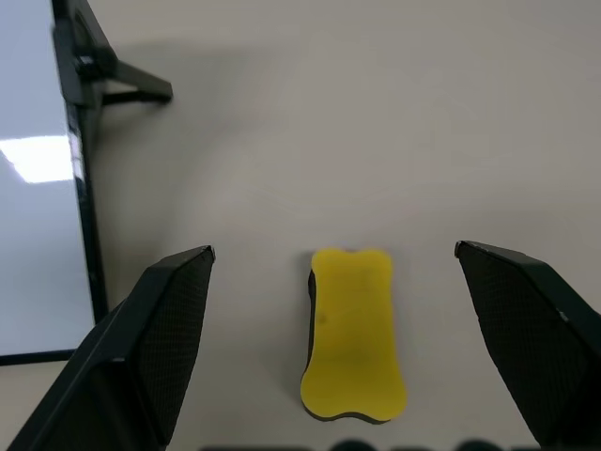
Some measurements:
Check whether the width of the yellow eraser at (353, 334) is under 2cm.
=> nope
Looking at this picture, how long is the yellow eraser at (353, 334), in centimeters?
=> 6.9cm
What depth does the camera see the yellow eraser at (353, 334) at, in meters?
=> 0.154m
